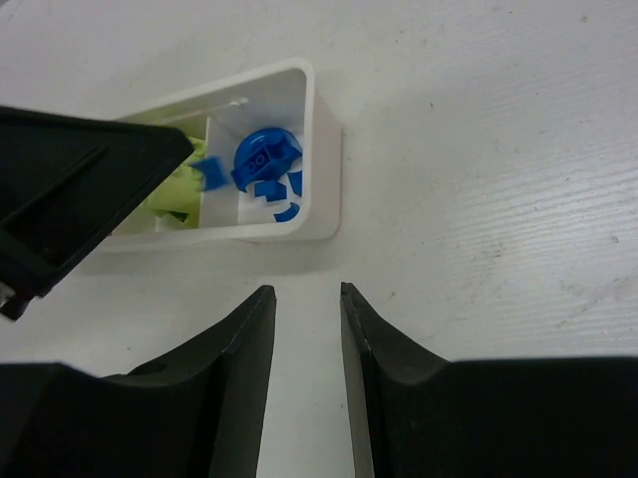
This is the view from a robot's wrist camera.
To line up with the tiny blue plastic brick at pixel [273, 189], the gripper must shift left.
Depth-wise, along the approach, the tiny blue plastic brick at pixel [273, 189] lies in front of the fingers by 0.113 meters.
